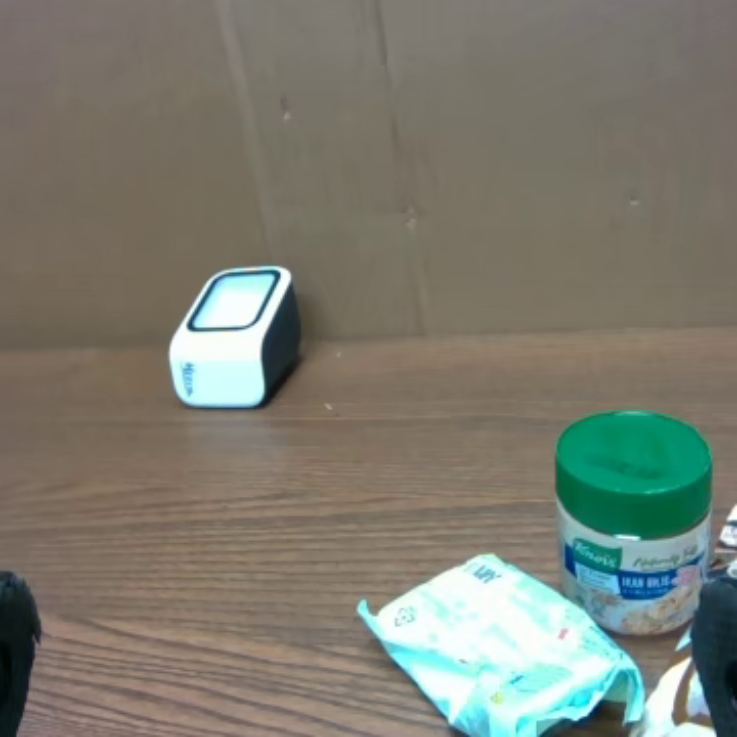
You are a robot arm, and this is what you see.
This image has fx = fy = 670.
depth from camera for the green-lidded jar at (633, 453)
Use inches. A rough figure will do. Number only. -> 11
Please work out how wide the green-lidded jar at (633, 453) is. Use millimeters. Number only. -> 61
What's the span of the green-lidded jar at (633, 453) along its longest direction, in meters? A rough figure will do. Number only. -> 0.10
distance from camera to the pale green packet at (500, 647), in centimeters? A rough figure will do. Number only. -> 28
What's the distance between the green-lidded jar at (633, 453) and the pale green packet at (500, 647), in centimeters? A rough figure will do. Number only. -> 10
